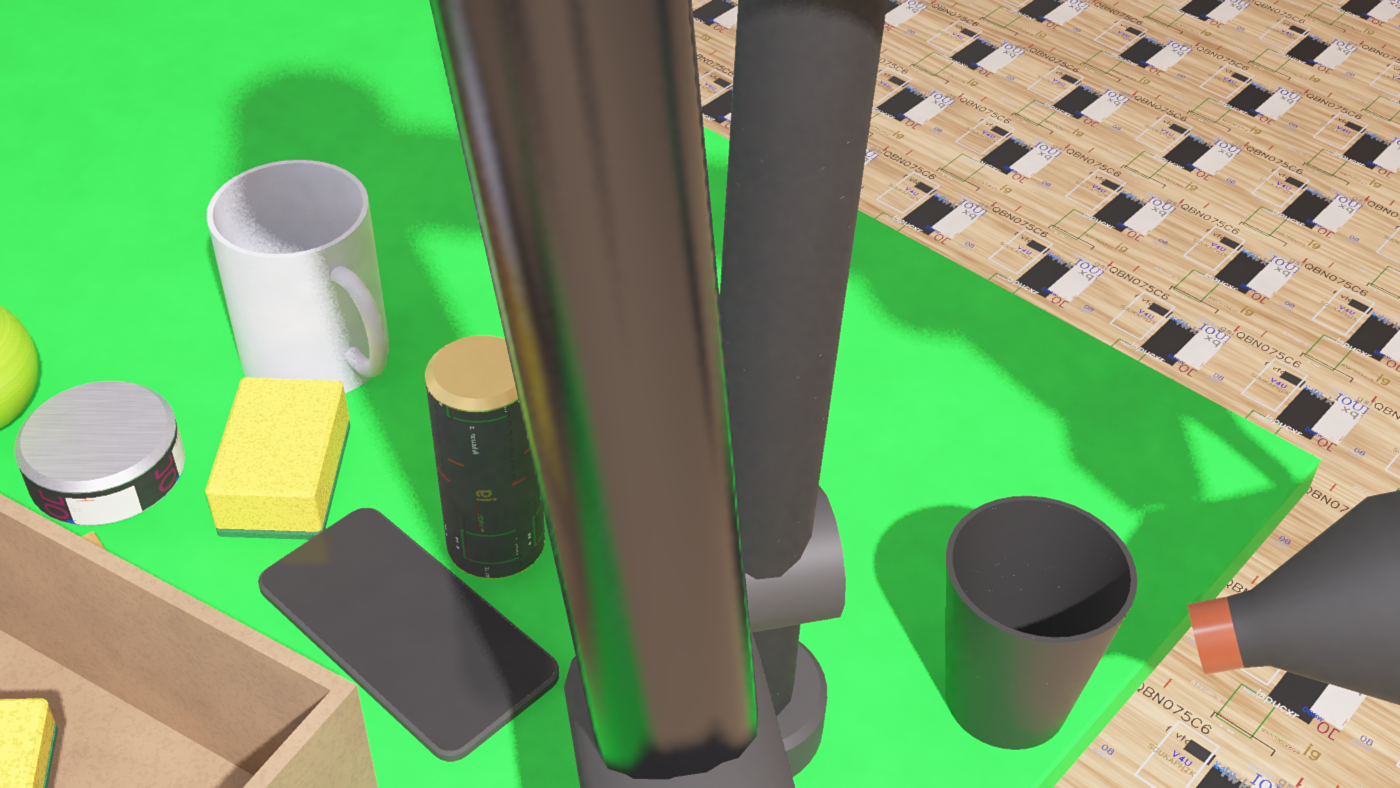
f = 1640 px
Relative to the camera, the cup @ (1032, 592) sits at a depth of 81.8 cm.
Relative to the camera, the can @ (100, 453) sits at a depth of 88.4 cm.
Between point (717, 622) and the sponge @ (279, 459), the greater distance from the camera belongs to the sponge @ (279, 459).
